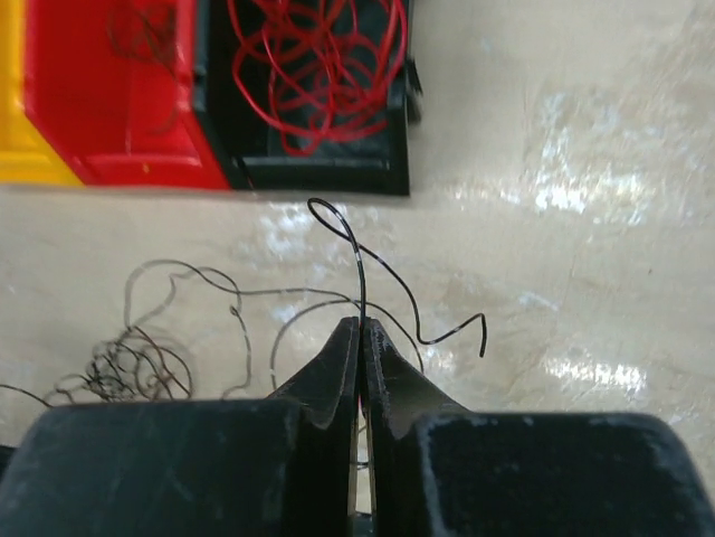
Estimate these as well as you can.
Prompt: Which side of the yellow bin located at (28,159) would you tap to send it toward the middle of the picture, right or left?
Response: Left

Prompt: When the yellow bin located at (28,159) is dragged toward the photo's centre, which side of it trails, left or right?
Response: Left

Prompt: Which side edge, left or right, could the red bin located at (107,62) reach with the shorter sideways trip?
Response: Left

